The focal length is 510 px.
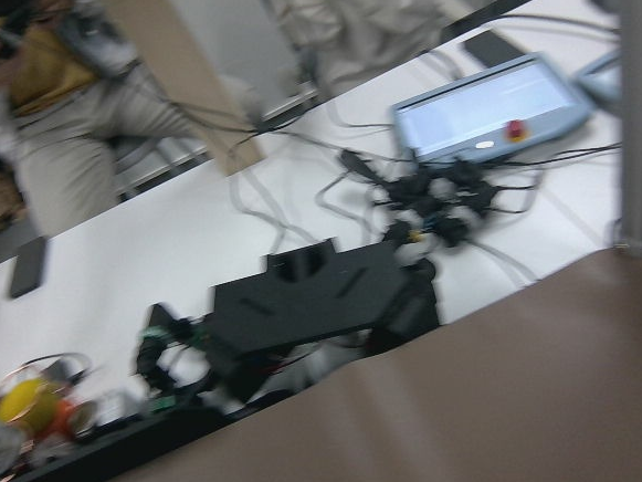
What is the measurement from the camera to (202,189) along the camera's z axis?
43.51 inches

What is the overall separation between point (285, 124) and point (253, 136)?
0.13 meters

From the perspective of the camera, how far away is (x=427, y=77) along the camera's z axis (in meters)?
1.05

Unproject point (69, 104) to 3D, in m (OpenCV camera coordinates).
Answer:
(-0.673, -0.365, 1.385)

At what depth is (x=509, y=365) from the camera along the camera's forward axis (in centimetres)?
50.0

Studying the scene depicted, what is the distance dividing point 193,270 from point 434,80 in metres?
0.61

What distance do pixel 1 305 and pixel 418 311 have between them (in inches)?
38.16

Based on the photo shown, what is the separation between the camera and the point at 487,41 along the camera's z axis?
41.56 inches

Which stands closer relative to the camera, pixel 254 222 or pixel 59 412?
pixel 59 412

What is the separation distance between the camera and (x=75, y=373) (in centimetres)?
89.8

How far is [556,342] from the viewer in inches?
19.58

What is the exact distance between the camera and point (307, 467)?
512 mm

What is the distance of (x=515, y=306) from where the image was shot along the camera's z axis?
0.54 meters

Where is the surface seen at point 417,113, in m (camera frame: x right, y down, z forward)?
(0.180, -0.238, 0.956)

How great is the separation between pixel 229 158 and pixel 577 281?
0.72 meters

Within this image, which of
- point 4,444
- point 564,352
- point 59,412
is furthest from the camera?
point 59,412

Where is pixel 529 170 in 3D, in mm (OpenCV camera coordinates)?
(329, -111, 804)

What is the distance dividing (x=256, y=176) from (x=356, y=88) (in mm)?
297

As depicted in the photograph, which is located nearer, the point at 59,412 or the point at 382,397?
the point at 382,397

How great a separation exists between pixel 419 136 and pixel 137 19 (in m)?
0.52

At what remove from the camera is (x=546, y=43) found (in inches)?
38.48

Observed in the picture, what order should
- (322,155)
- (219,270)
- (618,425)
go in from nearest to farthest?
(618,425)
(219,270)
(322,155)

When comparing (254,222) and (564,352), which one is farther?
(254,222)
